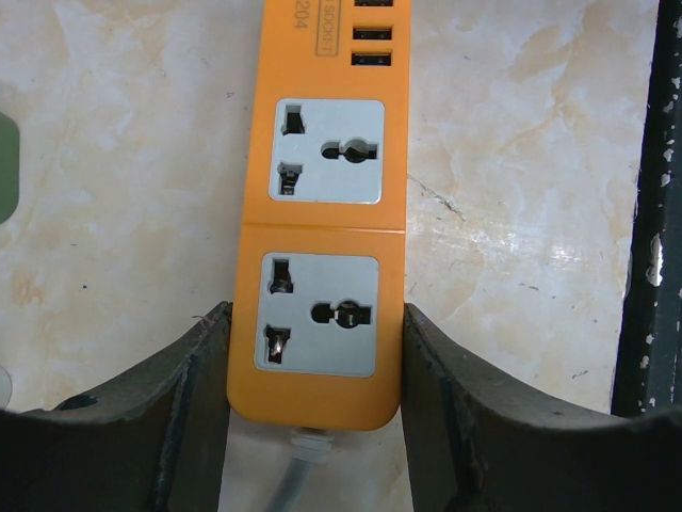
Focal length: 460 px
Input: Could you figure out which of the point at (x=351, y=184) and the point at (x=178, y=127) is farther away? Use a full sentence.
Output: Between the point at (x=351, y=184) and the point at (x=178, y=127), the more distant from the lens is the point at (x=178, y=127).
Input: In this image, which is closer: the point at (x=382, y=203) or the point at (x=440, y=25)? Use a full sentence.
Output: Comparing the point at (x=382, y=203) and the point at (x=440, y=25), the smaller distance from the camera belongs to the point at (x=382, y=203).
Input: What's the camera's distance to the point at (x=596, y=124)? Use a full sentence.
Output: The point at (x=596, y=124) appears at a camera distance of 0.177 metres.
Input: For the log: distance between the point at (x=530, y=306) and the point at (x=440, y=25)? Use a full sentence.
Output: As the crow flies, the point at (x=530, y=306) to the point at (x=440, y=25) is 0.115 metres.
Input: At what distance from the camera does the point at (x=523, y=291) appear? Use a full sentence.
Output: The distance between the camera and the point at (x=523, y=291) comes out to 0.163 metres.
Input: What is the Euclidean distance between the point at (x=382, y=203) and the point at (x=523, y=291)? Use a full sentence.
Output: In the real scene, the point at (x=382, y=203) and the point at (x=523, y=291) are separated by 0.065 metres, point to point.
